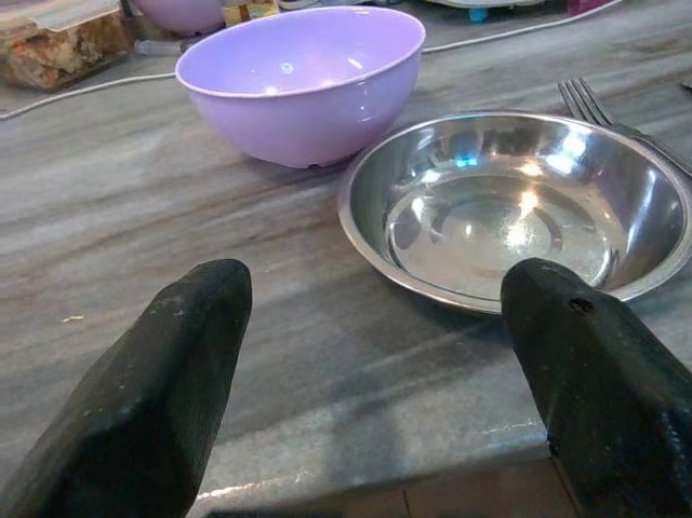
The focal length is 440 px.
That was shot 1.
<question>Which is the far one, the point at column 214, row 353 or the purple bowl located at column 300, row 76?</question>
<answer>the purple bowl located at column 300, row 76</answer>
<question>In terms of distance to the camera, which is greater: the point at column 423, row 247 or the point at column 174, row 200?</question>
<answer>the point at column 174, row 200</answer>
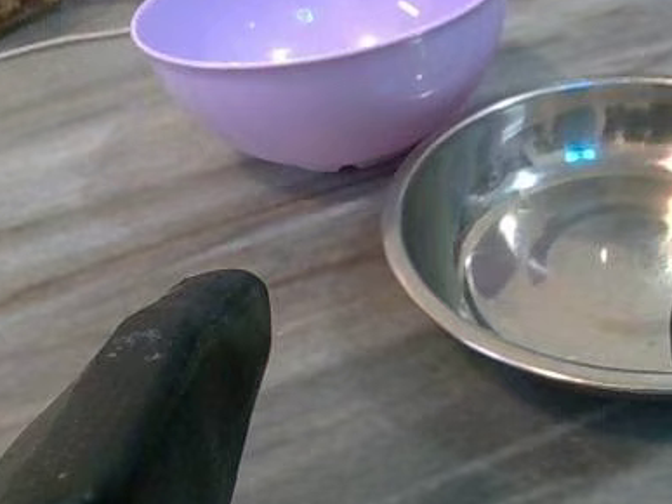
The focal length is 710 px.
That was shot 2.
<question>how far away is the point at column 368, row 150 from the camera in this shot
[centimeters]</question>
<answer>around 24.8 cm</answer>
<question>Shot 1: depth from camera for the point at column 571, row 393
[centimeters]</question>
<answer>around 7.2 cm</answer>
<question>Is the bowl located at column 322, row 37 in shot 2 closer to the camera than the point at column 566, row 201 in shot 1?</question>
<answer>no</answer>
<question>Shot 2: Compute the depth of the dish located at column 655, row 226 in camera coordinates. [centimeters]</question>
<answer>around 21.2 cm</answer>
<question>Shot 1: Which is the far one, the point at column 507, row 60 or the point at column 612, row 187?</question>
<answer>the point at column 507, row 60</answer>
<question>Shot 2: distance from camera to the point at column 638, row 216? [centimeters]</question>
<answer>around 21.7 cm</answer>
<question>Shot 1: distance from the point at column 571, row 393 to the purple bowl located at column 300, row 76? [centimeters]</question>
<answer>around 27.6 cm</answer>
